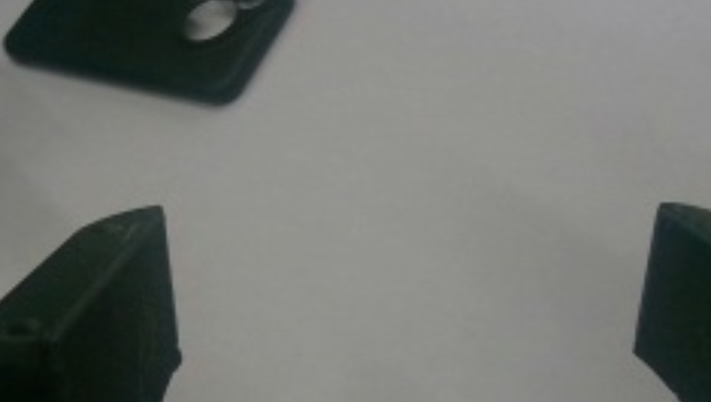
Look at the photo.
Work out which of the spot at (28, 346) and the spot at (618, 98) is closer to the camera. The spot at (28, 346)
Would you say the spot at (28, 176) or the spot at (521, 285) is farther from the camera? The spot at (28, 176)
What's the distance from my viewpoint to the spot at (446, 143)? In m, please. ~0.272 metres
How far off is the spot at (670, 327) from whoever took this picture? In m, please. ~0.094 metres
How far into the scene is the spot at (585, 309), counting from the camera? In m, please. ~0.219 metres
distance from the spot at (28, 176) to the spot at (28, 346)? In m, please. ~0.296 metres
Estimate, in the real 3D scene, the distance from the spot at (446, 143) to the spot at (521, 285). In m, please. ~0.071 metres
